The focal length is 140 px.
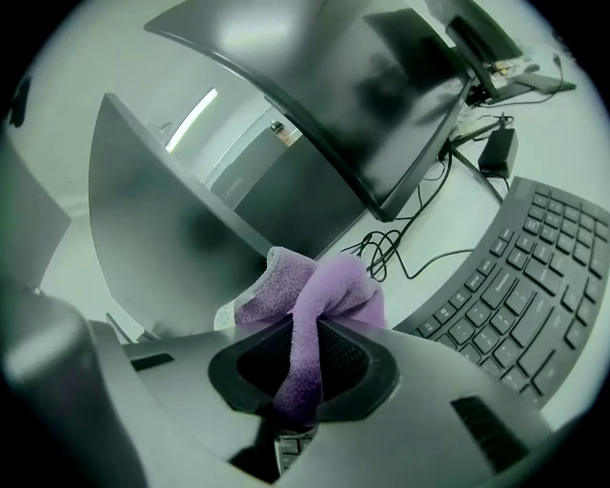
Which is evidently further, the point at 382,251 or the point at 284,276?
the point at 382,251

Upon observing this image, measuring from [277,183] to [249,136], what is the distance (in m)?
2.75

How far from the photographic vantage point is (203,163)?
220.4cm

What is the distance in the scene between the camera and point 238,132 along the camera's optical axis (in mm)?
2111

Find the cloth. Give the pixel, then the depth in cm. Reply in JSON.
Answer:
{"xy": [324, 287], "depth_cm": 10.6}

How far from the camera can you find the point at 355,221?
370mm

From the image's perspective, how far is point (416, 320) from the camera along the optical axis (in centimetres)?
11.2

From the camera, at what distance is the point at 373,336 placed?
65mm

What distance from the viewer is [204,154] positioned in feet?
7.05

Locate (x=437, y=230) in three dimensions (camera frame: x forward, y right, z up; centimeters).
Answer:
(16.5, 19.2, 1.8)

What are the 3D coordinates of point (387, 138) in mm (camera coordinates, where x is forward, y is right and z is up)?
(93, 67, 85)

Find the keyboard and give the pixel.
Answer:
(535, 305)

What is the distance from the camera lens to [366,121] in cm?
8.7

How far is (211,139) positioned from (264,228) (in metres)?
3.05

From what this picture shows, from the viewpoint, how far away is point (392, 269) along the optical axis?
19.3cm

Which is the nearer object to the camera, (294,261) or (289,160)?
(294,261)

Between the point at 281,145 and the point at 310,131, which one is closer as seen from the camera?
the point at 310,131

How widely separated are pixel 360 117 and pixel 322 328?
0.521 feet

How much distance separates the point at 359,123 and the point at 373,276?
197 mm
